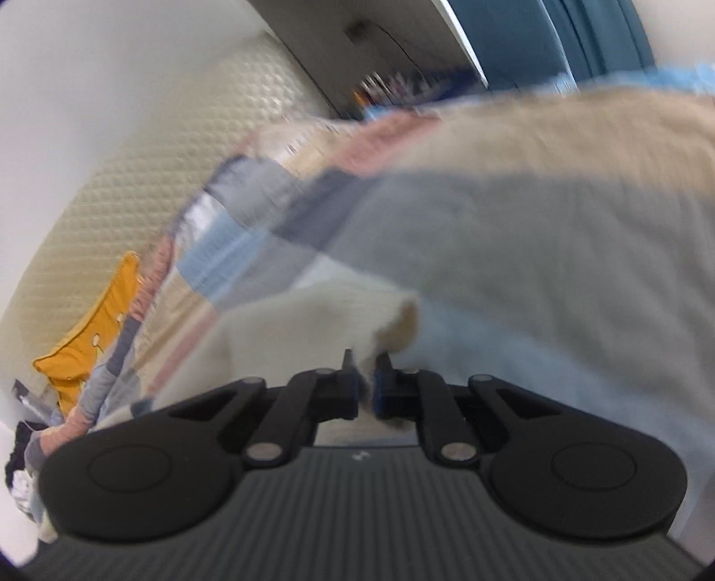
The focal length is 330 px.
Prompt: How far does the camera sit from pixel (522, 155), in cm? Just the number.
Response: 30.0

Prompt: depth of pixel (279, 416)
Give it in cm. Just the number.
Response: 6.9

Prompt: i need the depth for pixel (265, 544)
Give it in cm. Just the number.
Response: 3.3

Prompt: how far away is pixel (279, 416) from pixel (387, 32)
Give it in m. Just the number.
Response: 1.566

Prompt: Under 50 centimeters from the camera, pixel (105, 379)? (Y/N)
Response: N.

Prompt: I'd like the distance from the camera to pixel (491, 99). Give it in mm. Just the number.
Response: 458

